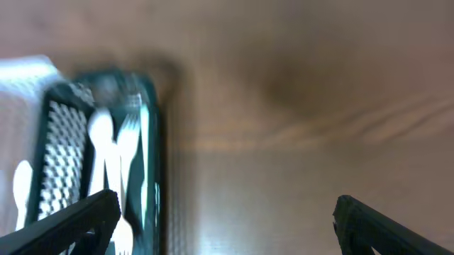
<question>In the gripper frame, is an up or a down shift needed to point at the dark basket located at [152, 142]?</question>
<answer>down</answer>
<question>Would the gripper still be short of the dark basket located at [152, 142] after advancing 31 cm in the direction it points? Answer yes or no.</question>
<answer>no</answer>
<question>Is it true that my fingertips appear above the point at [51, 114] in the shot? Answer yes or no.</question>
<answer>no</answer>
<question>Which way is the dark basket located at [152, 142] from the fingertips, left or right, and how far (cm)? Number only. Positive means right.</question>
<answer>-7.9</answer>
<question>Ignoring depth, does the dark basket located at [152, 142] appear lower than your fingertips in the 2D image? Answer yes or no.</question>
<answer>no</answer>
